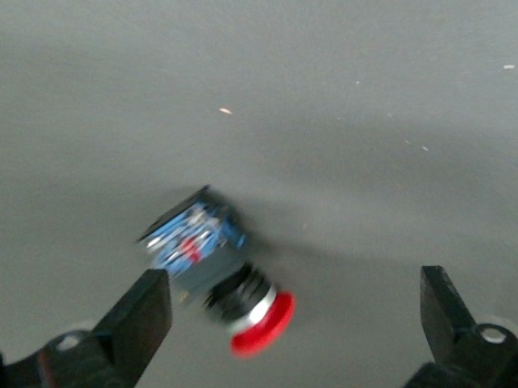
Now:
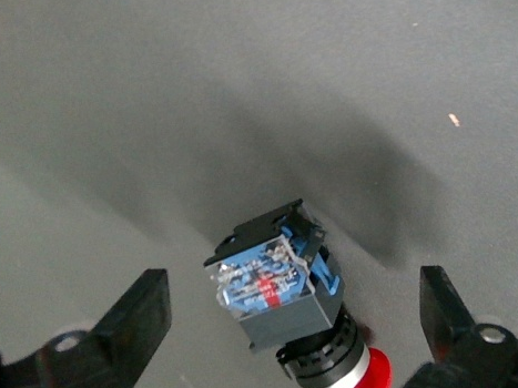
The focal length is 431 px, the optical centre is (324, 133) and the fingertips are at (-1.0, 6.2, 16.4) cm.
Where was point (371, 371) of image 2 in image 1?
[278, 305]
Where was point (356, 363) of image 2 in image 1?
[263, 297]
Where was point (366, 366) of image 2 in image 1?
[273, 299]
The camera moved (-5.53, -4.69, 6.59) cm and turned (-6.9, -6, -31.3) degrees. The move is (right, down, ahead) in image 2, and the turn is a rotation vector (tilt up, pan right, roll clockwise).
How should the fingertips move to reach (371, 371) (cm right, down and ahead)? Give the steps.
Same point in image 1: (278, 305)
Lens distortion: small
Without the rotation = (278, 305) rotated by (6.9, 6, 31.3) degrees = (257, 213)
Shift in y = 213 - 371 = -158 px
Pixels from centre = 213 - 133 = 80 px
Depth = (focal length · move down - pixels from centre · move ahead) / shift = (431 · (-4.69) - 80 · 6.59) / (-158) = (-2021.39 - 527.2) / (-158) = -2548.59 / (-158) = 16.1 cm
Right of the camera = (x - centre x) · depth / focal length = (371 - 324) · 16.1 / 431 = 1.8 cm
Down from the camera = (y - centre y) · depth / focal length = (371 - 133) · 16.1 / 431 = 8.9 cm
Offset = (right, down, depth) - fingertips = (1.8, 8.9, 16.1) - (-1.0, 6.2, 16.4) = (2.8, 2.7, -0.3) cm
Between the fingers? no
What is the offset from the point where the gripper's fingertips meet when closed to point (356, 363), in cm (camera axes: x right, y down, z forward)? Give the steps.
Same point in image 1: (263, 297)
Lens distortion: small
Without the rotation = (263, 297) rotated by (6.9, 6, 31.3) degrees = (249, 200)
Shift in y = 200 - 363 = -163 px
Pixels from centre = 200 - 133 = 67 px
Depth = (focal length · move down - pixels from centre · move ahead) / shift = (431 · (-4.69) - 67 · 6.59) / (-163) = (-2021.39 - 441.53) / (-163) = -2462.92 / (-163) = 15.1 cm
Right of the camera = (x - centre x) · depth / focal length = (356 - 324) · 15.1 / 431 = 1.1 cm
Down from the camera = (y - centre y) · depth / focal length = (363 - 133) · 15.1 / 431 = 8.1 cm
Offset = (right, down, depth) - fingertips = (1.1, 8.1, 15.1) - (-1.0, 6.2, 16.4) = (2.1, 1.9, -1.3) cm
Between the fingers? no
